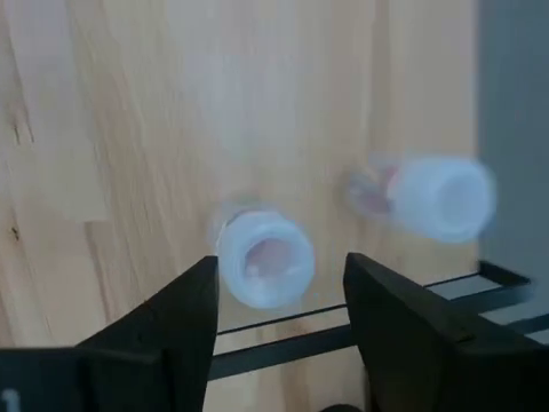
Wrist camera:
1. how far behind the spot at x=424, y=362, depth-wise, is the spot at x=141, y=251? No need to be exact.
10 inches
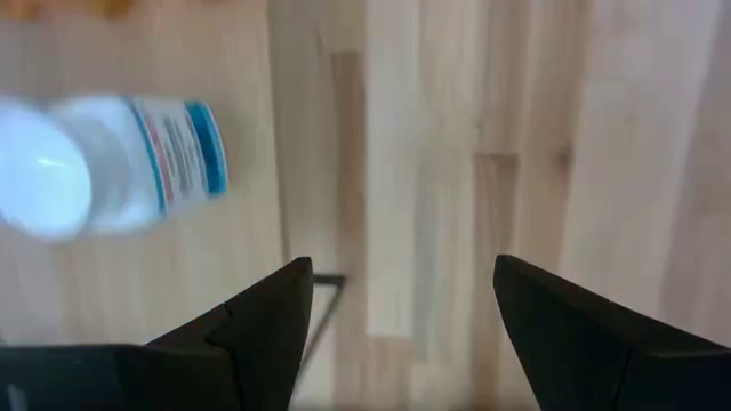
2. how far behind the spot at x=82, y=331, depth-wise, is the spot at x=327, y=31? No need to be exact.
3 inches
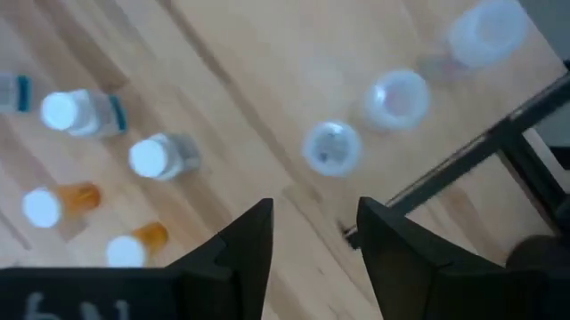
3. how far behind the spot at x=403, y=268, depth-wise, is the spot at x=496, y=242? No need to be exact.
12 inches
